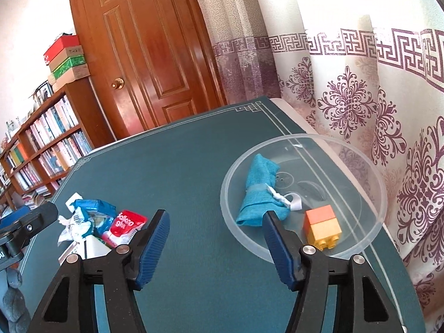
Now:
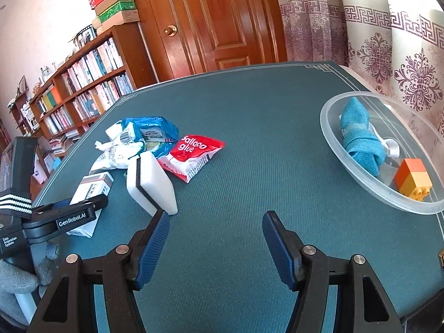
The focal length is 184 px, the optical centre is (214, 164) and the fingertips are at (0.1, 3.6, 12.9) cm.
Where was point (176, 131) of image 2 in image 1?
[113, 209]
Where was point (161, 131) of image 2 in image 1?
[101, 213]
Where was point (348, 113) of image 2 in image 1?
[251, 173]
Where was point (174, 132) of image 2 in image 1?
[112, 210]
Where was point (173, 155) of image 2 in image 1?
[112, 232]
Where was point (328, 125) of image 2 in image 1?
[226, 192]
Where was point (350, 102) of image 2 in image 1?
[253, 161]
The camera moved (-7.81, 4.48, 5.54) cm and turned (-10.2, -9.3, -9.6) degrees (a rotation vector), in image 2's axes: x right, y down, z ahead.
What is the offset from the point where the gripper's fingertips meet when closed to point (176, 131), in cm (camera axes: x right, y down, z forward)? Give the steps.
Match in image 1: (113, 209)
Lens distortion: too large to triangulate
Estimated depth ≈ 24.9 cm
Right of the camera ≈ -5.4 cm
Down from the camera ≈ -4.6 cm
From the fingertips = (right, down, depth) − fingertips = (-5.4, -4.6, 24.9) − (0.1, 3.6, 12.9) = (-5.5, -8.2, 12.0) cm
Between the fingers? no
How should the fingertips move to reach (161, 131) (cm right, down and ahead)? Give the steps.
Match in image 1: (101, 213)
Lens distortion: too large to triangulate
Estimated depth ≈ 22.7 cm
Right of the camera ≈ -6.9 cm
Down from the camera ≈ -4.2 cm
From the fingertips = (right, down, depth) − fingertips = (-6.9, -4.2, 22.7) − (0.1, 3.6, 12.9) = (-7.0, -7.8, 9.8) cm
Between the fingers? no
